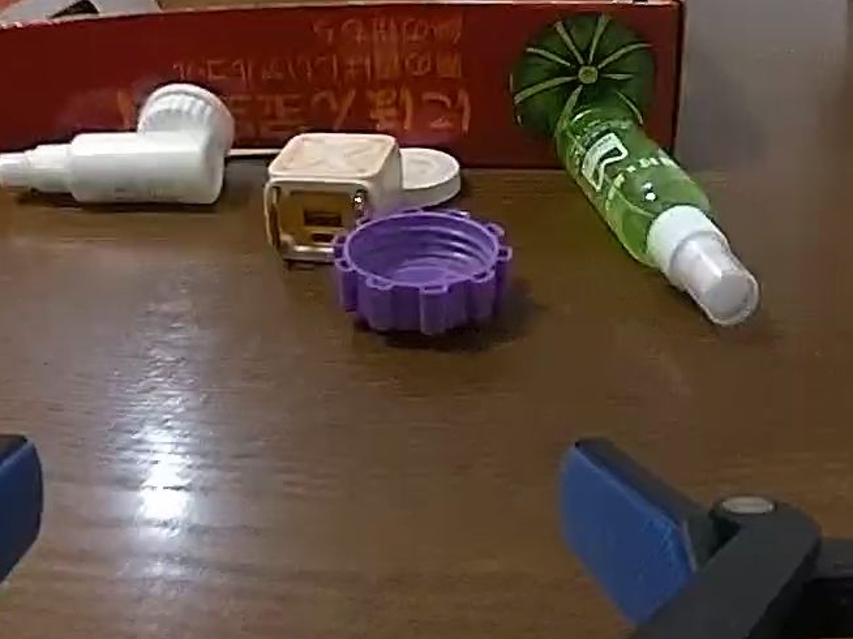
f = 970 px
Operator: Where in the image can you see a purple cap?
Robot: <420, 271>
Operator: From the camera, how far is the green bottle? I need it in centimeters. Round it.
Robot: about 30cm
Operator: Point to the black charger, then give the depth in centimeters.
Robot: black charger not visible
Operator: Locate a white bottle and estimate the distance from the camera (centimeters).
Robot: <120, 166>, 38cm
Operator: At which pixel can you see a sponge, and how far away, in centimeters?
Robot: not in this picture
